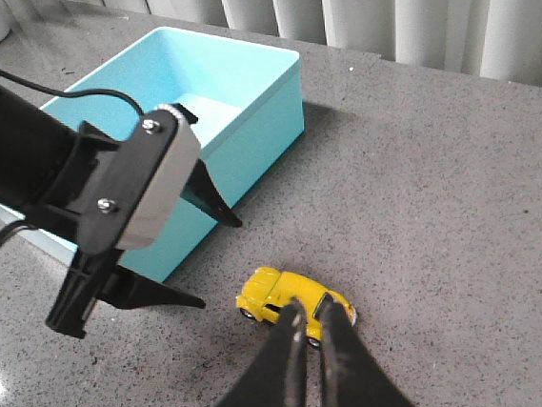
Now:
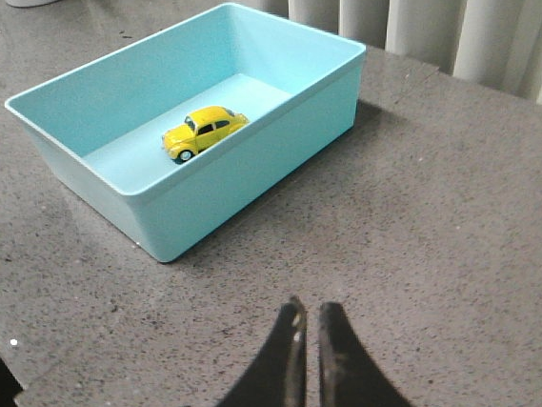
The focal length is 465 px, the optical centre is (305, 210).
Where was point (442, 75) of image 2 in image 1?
[385, 63]
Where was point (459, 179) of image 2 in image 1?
[413, 168]
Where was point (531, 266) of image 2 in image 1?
[490, 245]
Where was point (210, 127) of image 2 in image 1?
hidden
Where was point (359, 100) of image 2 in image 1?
[307, 103]
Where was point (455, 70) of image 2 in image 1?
[397, 55]
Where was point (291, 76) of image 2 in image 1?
[236, 91]
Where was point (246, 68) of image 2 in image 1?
[191, 87]
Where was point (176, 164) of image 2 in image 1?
hidden
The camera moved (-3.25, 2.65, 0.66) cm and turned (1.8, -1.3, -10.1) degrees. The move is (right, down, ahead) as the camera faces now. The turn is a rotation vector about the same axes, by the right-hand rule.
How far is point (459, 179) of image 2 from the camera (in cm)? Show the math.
In image 1: (413, 168)
Lens distortion: small
Without the rotation = (413, 168) rotated by (-1.8, 1.3, 10.1) degrees = (428, 203)
Parallax in x = 428 − 459 = -31 px
Pixels from centre = 428 − 305 = 123 px
Depth = (focal length × move right − pixels from centre × move ahead) / parallax = (465 × (-3.25) − 123 × 0.66) / (-31) = (-1511.25 − 81.18) / (-31) = -1592.43 / (-31) = 51.4 cm
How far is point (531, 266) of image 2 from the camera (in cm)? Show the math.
In image 1: (490, 245)
Lens distortion: small
Without the rotation = (490, 245) rotated by (-1.8, 1.3, 10.1) degrees = (493, 293)
Parallax in x = 493 − 531 = -38 px
Pixels from centre = 493 − 305 = 188 px
Depth = (focal length × move right − pixels from centre × move ahead) / parallax = (465 × (-3.25) − 188 × 0.66) / (-38) = (-1511.25 − 124.08) / (-38) = -1635.33 / (-38) = 43.0 cm
